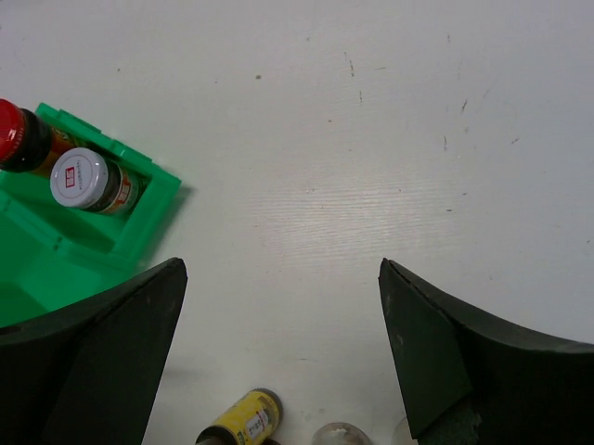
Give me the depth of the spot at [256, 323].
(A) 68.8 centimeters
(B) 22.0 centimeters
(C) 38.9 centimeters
(C)
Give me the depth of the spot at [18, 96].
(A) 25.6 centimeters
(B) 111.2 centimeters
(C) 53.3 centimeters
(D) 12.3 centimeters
(C)
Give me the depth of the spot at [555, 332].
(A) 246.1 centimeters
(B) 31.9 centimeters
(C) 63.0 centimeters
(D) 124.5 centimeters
(B)
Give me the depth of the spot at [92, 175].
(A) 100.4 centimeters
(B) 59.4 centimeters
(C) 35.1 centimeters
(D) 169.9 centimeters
(C)
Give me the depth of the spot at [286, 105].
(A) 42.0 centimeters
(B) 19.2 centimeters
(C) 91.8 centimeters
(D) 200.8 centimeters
(A)
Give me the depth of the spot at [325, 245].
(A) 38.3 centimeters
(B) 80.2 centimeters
(A)
